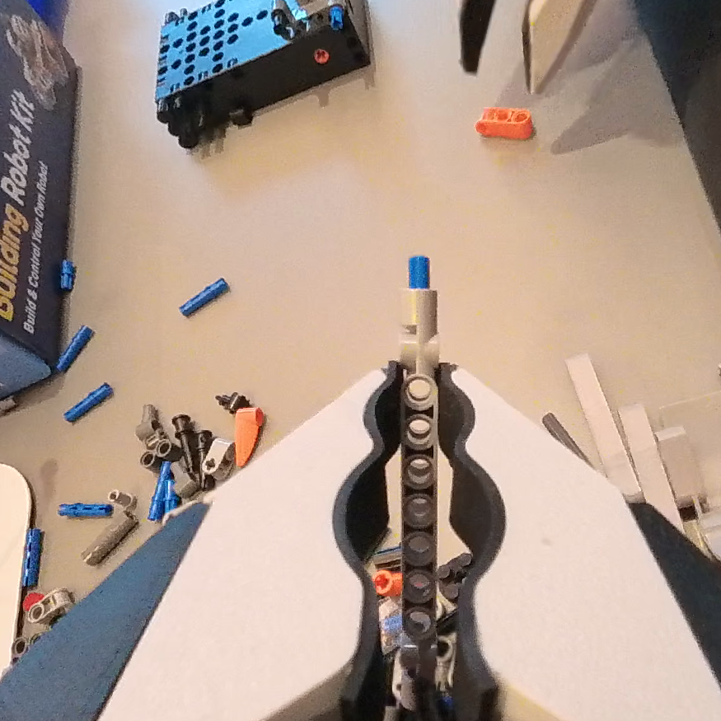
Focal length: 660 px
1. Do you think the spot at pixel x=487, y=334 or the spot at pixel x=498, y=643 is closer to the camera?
Should be the spot at pixel x=498, y=643.
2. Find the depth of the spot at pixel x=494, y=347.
About 9.3 in from the camera.
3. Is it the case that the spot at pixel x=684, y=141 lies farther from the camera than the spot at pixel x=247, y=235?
No.
